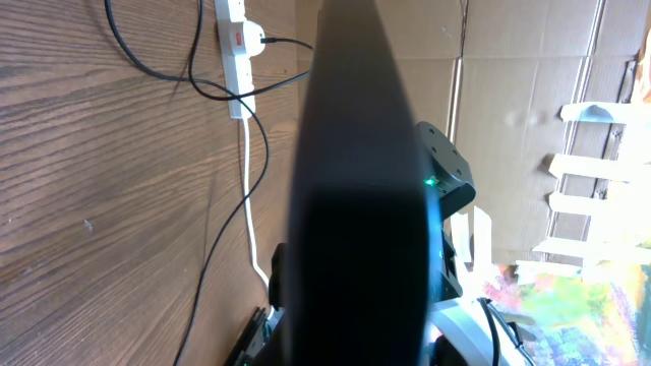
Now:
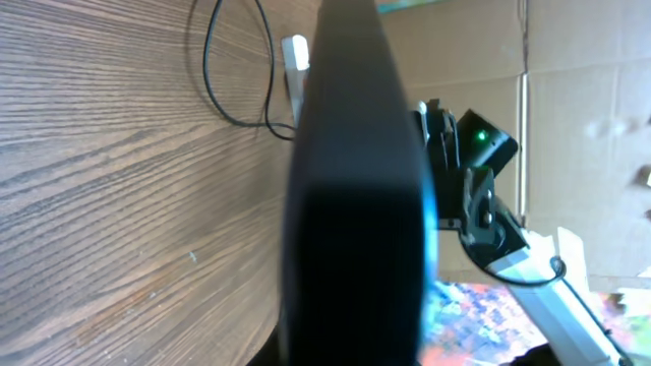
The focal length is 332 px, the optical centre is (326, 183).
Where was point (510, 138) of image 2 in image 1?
moved
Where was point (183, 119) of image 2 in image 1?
[76, 59]
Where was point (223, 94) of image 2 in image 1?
[134, 36]
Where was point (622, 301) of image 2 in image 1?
[516, 271]
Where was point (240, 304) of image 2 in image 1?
[150, 277]
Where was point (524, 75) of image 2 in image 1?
[459, 59]
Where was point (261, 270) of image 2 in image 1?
[178, 241]
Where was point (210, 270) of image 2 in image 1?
[111, 241]
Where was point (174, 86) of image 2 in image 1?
[62, 16]
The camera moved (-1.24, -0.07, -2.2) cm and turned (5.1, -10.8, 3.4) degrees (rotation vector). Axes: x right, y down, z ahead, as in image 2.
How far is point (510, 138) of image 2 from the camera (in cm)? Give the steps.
In image 1: it moved, so can't triangulate
Depth by eye ≈ 36.1 cm
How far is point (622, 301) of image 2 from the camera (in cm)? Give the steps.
In image 1: (516, 271)
Lens distortion: small
Without the rotation = (516, 271) rotated by (-5.1, 10.8, -3.4) degrees = (625, 304)
Parallax in x = 625 − 622 = 3 px, too small to triangulate
Depth by eye ≈ 87.2 cm
